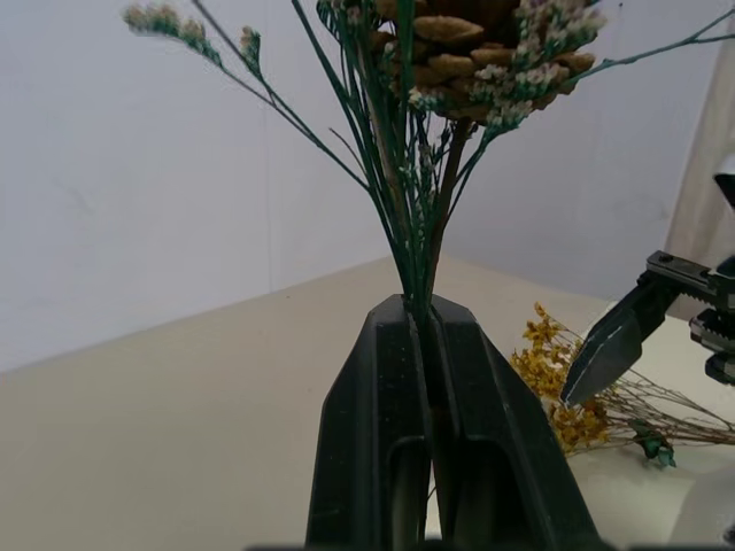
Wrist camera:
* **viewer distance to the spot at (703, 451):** 16 in
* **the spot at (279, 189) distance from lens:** 26 in
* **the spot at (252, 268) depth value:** 26 in
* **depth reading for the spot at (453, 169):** 3 in
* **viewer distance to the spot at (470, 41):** 3 in
